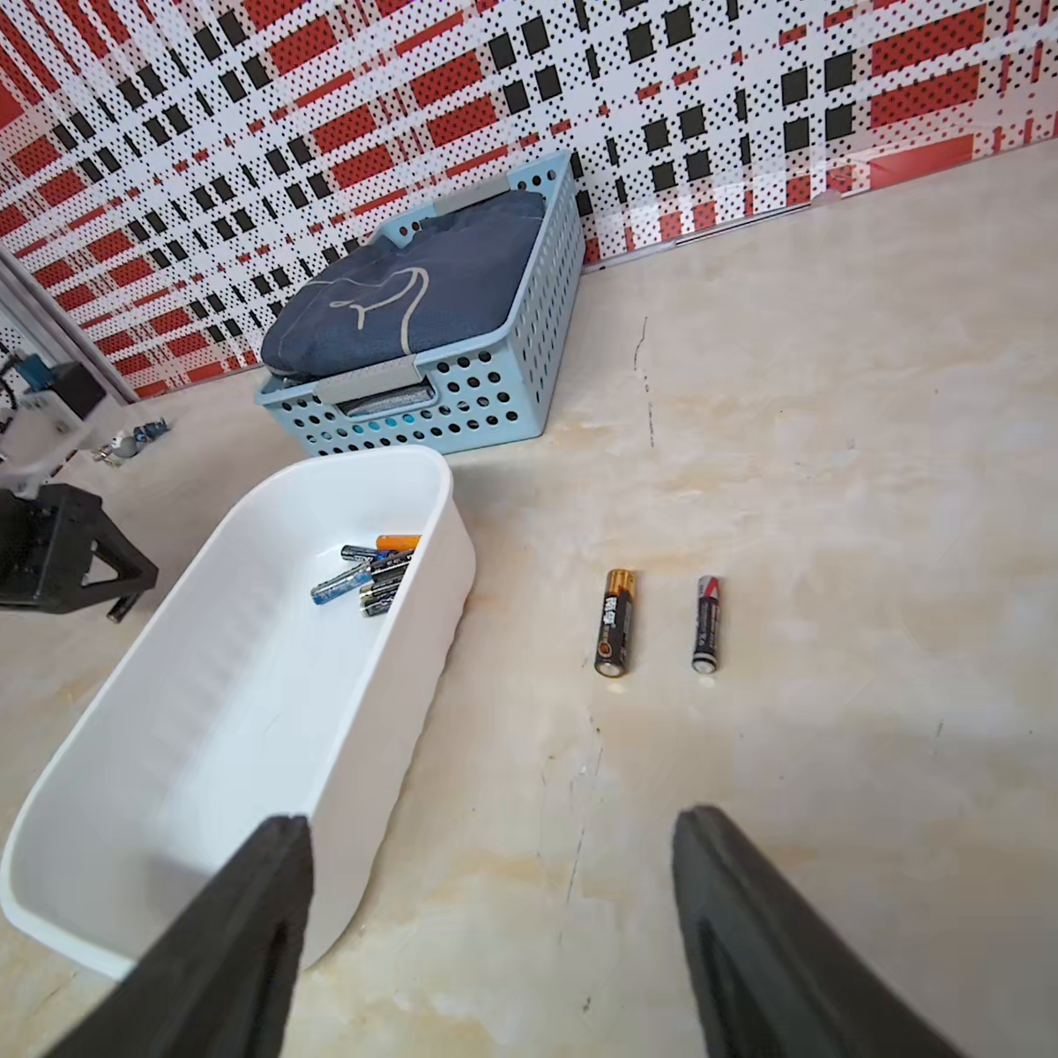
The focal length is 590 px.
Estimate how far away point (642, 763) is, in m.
0.24
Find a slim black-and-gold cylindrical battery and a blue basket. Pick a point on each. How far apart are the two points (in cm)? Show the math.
Slim black-and-gold cylindrical battery: pixel (622, 582), depth ≈ 28.6 cm
Blue basket: pixel (458, 398), depth ≈ 39.6 cm
Gap in the image plane ≈ 13.4 cm
Depth gap = 39.6 - 28.6 = 11.0 cm
Straight-line distance = √(gap in the image plane² + depth gap²) = √(13.4² + 11.0²) = 17.3 cm
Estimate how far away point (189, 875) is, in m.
0.28
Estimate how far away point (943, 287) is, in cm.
35.4
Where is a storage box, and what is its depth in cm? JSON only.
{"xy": [258, 711], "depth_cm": 33.6}
